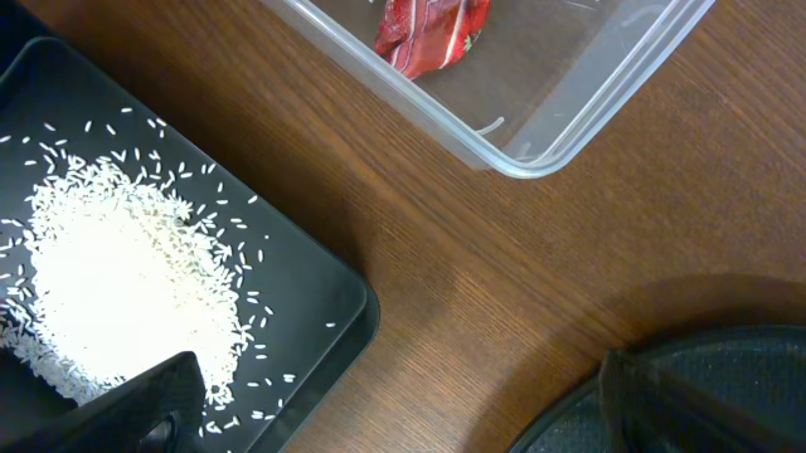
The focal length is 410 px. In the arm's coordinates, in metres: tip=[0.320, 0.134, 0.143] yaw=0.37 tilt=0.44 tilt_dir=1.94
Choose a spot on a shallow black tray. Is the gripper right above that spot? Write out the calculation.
Shallow black tray: at (57, 92)
Spot straight below the gripper: (402, 278)
Gap right in the image ≈ -0.203 m
Gap up in the image ≈ 0.108 m
Image right, in the arm's axes = (cos(yaw), sin(yaw)) = (cos(0.37), sin(0.37)) = (0.932, 0.362)
Image up, in the arm's axes = (-sin(yaw), cos(yaw)) = (-0.362, 0.932)
Move = gap right * image right + gap up * image up = -0.203 * (0.932, 0.362) + 0.108 * (-0.362, 0.932) = (-0.228, 0.027) m
Target = tip + move = (0.320, 0.134) + (-0.228, 0.027) = (0.092, 0.161) m
Length of the move = sqrt((-0.228)^2 + 0.027^2) = 0.230 m
Lined up (within 0.02 m)? 0.230 >= 0.02, so no
